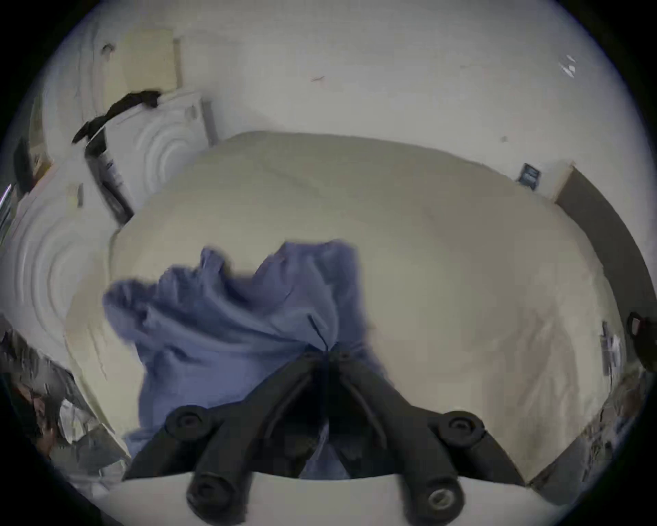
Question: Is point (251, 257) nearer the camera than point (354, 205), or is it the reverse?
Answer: Point (251, 257).

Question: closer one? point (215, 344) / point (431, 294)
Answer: Point (215, 344).

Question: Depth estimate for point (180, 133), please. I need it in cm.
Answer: Approx. 57.1cm.

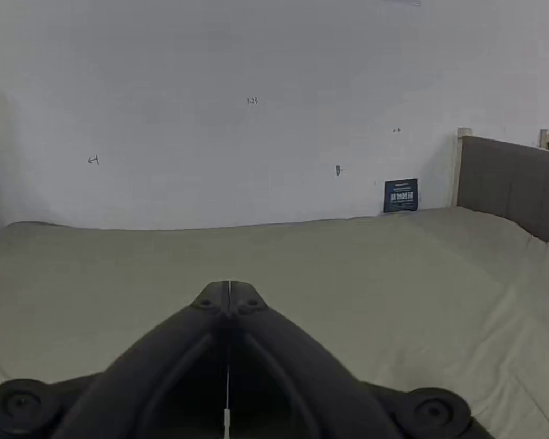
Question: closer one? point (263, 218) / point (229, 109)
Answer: Point (229, 109).

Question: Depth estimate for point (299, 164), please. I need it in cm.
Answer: Approx. 114.9cm.

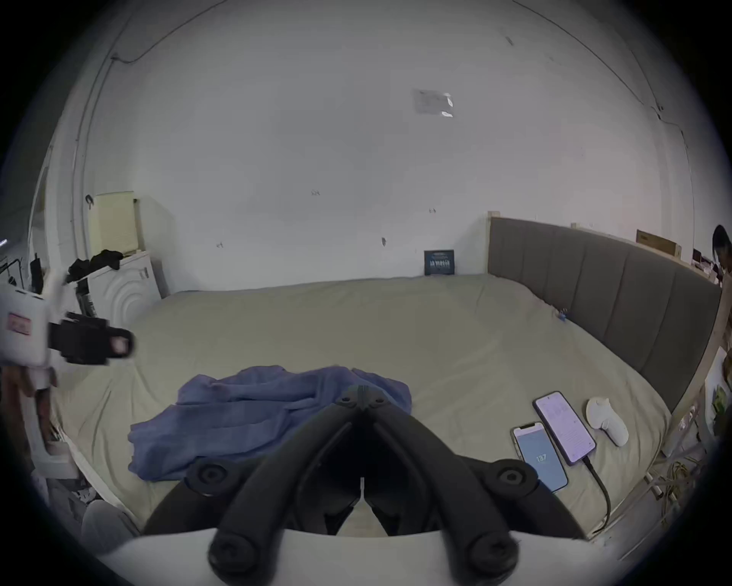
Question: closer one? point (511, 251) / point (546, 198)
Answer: Point (511, 251).

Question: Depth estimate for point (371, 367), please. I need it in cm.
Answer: Approx. 47.1cm.

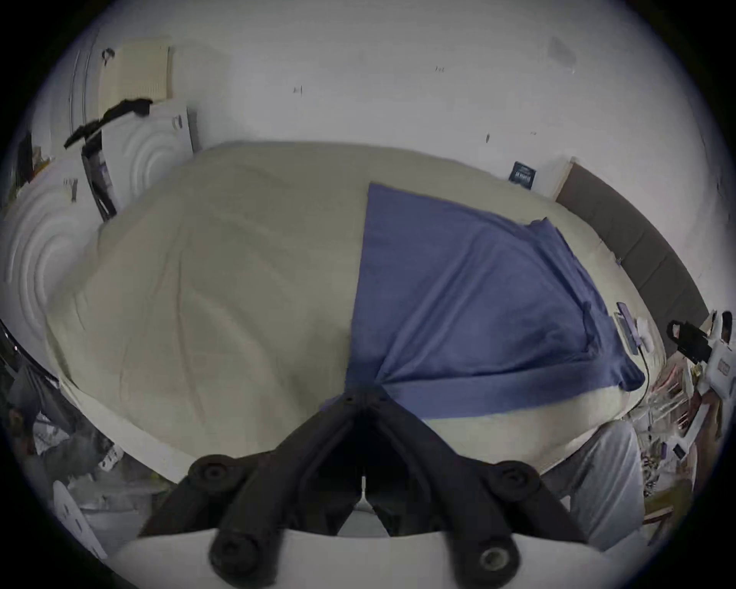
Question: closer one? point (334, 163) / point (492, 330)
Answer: Point (492, 330).

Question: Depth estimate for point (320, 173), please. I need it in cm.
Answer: Approx. 49.4cm.

